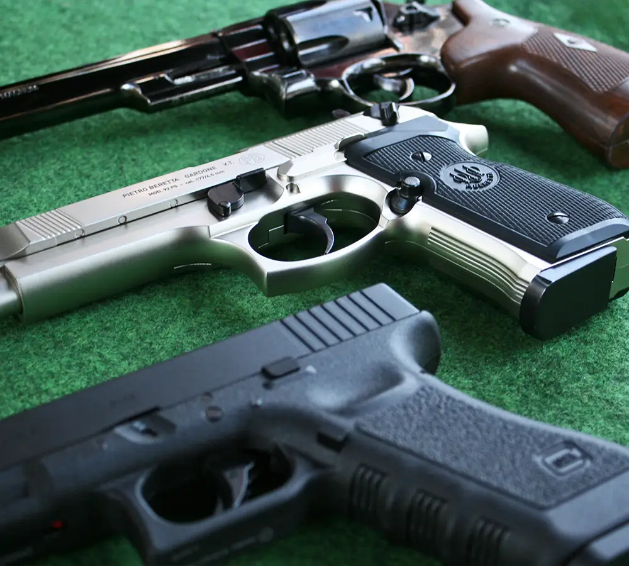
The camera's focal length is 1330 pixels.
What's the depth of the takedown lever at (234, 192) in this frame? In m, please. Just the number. 0.471
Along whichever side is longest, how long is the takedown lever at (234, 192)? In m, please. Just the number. 0.024
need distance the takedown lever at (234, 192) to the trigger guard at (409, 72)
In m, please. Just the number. 0.133
